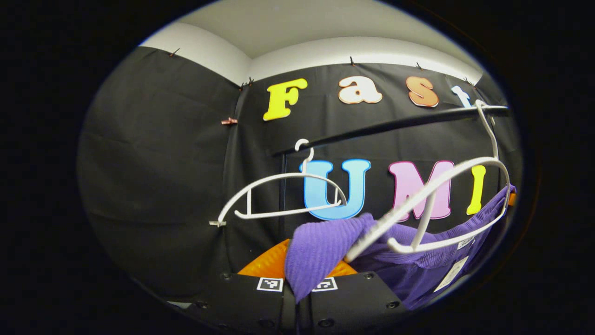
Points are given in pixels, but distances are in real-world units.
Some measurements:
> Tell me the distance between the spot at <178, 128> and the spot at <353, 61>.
46.4in
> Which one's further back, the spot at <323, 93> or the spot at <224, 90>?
the spot at <224, 90>
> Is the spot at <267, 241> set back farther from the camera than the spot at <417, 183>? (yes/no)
yes
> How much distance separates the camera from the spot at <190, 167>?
26.2in
